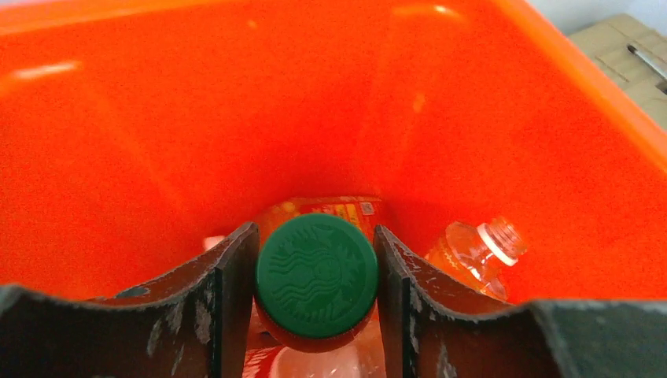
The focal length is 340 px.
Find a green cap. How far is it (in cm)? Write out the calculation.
Position in the image: (315, 277)
Edges: (316, 213), (316, 338)
Span in pixels = 338 - 213 = 125 px
Physical span ≈ 4.1 cm
Distance = focal length * physical span / span in pixels = 340 * 4.1 / 125 = 11.2 cm
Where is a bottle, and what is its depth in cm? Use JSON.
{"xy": [489, 244], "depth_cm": 22.1}
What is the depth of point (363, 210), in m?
0.331
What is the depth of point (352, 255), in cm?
11.7
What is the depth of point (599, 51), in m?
0.442
